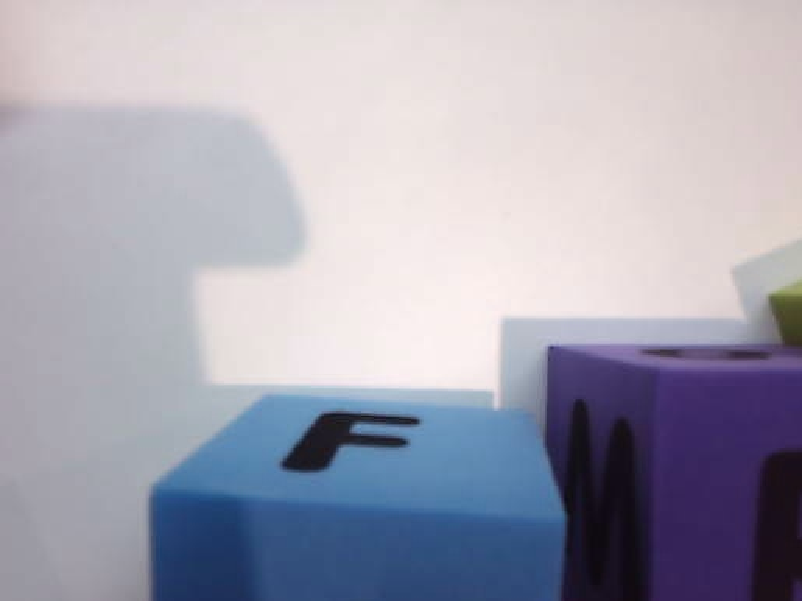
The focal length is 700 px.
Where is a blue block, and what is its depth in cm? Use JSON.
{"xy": [357, 556], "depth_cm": 8.4}
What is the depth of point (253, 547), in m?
0.08
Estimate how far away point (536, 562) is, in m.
0.08
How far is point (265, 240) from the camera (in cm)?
13.6
